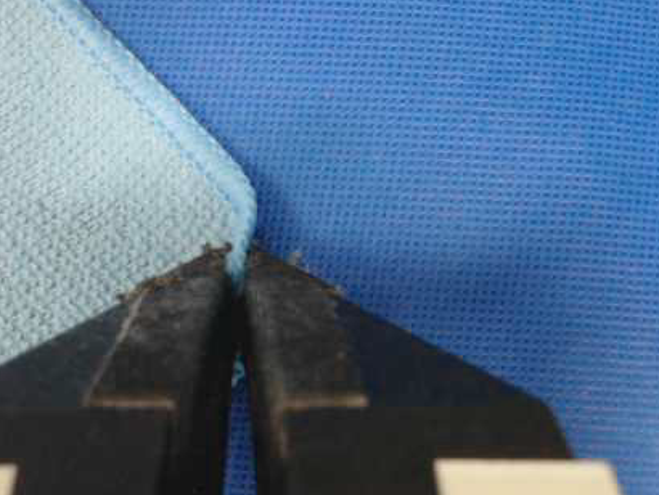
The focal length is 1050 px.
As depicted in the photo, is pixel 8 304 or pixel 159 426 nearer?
pixel 159 426

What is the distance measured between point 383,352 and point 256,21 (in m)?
0.080

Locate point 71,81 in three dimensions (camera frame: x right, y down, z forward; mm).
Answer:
(-41, -26, 162)

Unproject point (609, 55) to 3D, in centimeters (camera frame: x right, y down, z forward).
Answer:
(4.5, -3.1, 17.0)

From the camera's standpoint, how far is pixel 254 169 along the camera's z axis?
16.4 cm

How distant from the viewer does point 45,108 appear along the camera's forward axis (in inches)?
6.33

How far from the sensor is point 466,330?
16.2 cm

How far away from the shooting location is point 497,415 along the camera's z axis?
0.087 metres

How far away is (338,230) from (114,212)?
0.035 metres

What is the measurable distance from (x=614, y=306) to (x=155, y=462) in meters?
0.103

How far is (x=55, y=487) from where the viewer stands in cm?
7.6

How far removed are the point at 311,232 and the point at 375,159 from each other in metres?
0.015

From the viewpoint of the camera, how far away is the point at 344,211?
0.164 m

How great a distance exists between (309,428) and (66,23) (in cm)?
9.8

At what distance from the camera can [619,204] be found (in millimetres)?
166

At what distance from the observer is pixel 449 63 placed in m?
0.168

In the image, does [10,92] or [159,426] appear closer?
[159,426]

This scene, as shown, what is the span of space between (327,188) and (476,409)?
3.04 inches

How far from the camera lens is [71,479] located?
0.077 metres

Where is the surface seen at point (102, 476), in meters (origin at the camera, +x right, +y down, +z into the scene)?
(-0.017, 0.017, 0.078)

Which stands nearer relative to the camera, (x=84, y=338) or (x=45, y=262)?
(x=84, y=338)
